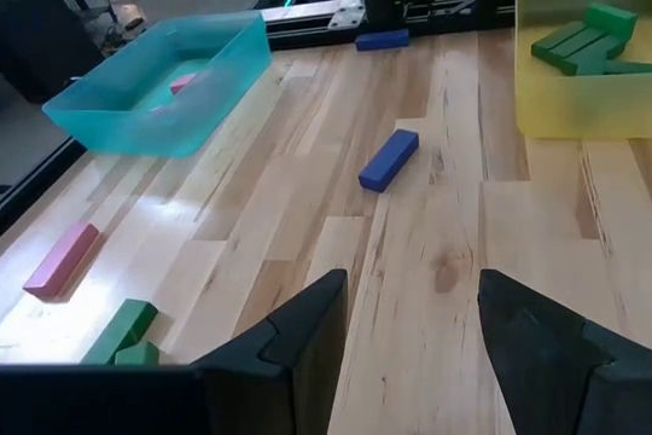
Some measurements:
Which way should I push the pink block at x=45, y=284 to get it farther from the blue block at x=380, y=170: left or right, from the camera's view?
Left
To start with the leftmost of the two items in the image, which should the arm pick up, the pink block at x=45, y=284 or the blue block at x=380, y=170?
The pink block
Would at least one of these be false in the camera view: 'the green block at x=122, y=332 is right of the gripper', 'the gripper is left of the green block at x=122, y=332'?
Yes
